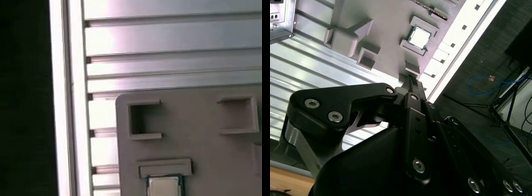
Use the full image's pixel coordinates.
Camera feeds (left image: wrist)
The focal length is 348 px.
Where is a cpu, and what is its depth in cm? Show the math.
Position in the image: (163, 192)
Endpoints: (147, 192), (184, 192)
Apparent size = 184 - 147 = 37 px
Physical size ≈ 3.8 cm
Distance from the camera = focal length × physical size / apparent size = 348 × 3.8 / 37 = 35.7 cm
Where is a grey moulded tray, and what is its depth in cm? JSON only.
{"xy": [211, 174], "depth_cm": 36.9}
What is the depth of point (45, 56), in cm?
123.5
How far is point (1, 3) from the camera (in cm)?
123.9
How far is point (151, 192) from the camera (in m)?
0.353
